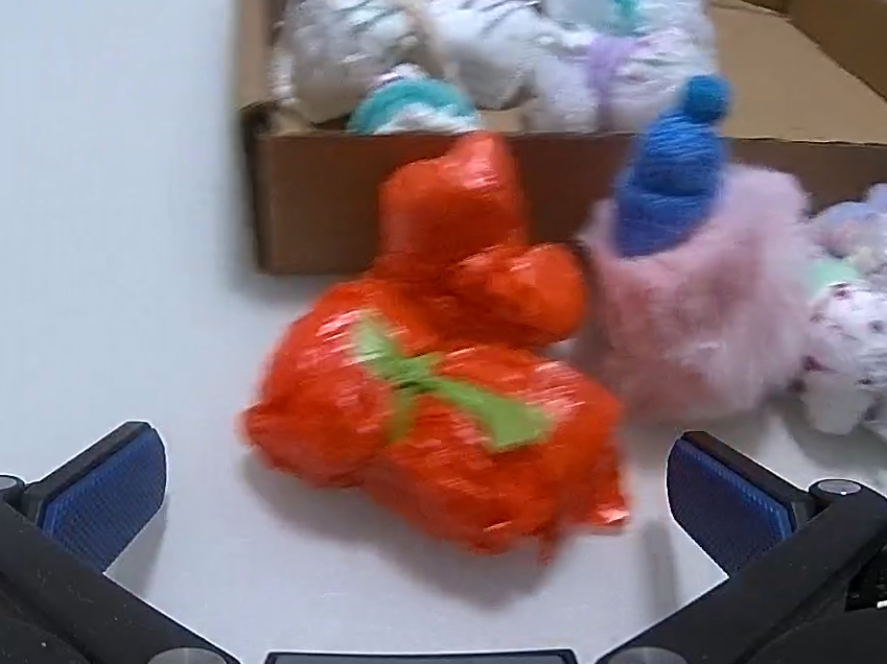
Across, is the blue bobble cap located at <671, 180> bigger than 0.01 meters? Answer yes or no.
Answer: Yes
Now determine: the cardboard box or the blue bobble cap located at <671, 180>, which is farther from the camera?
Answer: The cardboard box
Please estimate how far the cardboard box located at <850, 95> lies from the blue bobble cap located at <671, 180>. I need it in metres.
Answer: 0.261 meters
